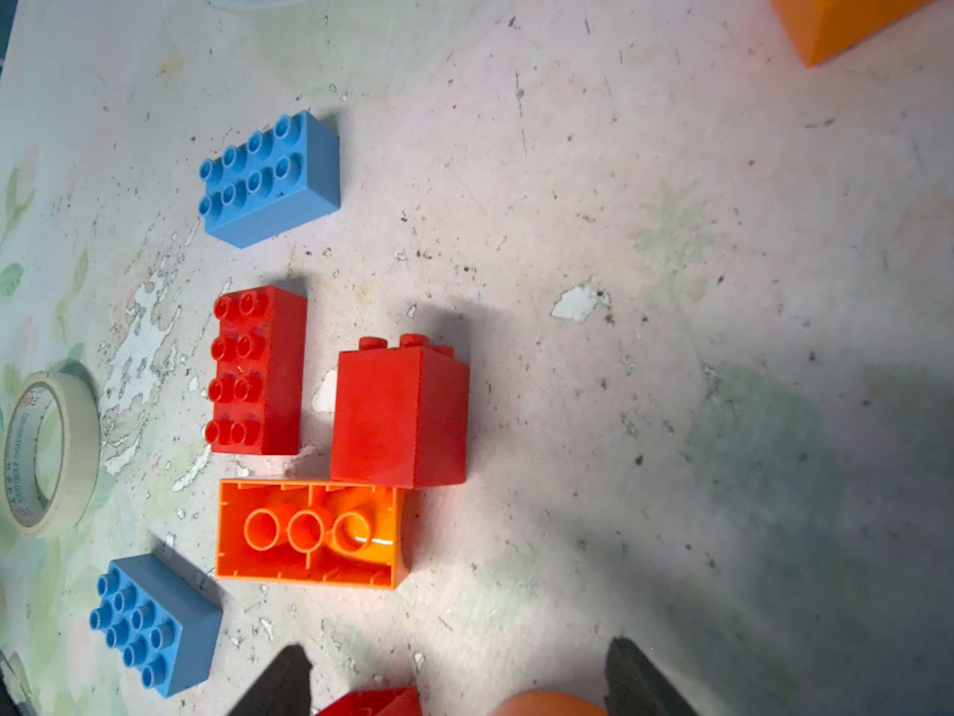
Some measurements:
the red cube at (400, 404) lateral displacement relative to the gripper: 0.014 m to the left
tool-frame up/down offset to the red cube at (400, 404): 0.026 m up
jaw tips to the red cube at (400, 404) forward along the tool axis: 0.057 m
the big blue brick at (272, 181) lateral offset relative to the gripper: 0.074 m to the left
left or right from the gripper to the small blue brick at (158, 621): left
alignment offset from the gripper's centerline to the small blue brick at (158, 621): 0.129 m to the left, 0.087 m down
